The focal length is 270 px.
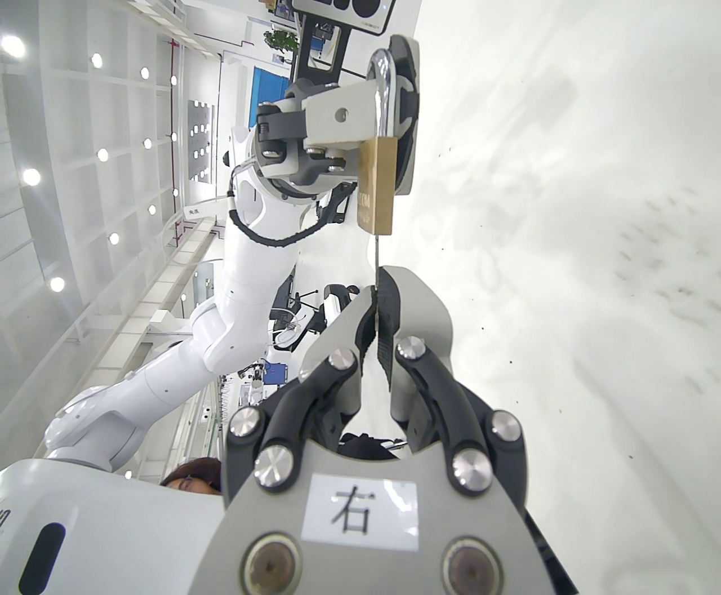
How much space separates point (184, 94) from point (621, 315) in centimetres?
698.8

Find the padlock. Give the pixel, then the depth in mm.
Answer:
(374, 189), 97 mm

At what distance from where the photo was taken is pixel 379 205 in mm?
99

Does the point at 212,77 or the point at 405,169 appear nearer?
the point at 405,169

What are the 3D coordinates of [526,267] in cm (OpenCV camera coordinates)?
(12.9, -1.3, 22.3)

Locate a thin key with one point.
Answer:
(377,254)

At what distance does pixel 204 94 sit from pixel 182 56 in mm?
733

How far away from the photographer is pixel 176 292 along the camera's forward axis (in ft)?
16.182

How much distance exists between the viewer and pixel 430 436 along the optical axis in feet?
0.236

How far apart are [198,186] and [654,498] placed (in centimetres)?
665.7

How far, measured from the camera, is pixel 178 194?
5239mm

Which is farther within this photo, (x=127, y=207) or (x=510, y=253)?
(x=127, y=207)

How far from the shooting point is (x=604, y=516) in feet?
0.509

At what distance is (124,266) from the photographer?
4272 millimetres

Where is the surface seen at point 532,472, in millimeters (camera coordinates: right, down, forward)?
(129, 150, 207)

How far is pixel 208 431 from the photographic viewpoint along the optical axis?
4.412 m

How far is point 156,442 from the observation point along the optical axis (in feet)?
13.508

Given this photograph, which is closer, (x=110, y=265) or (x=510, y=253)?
(x=510, y=253)

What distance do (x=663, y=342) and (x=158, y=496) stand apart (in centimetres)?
53.4
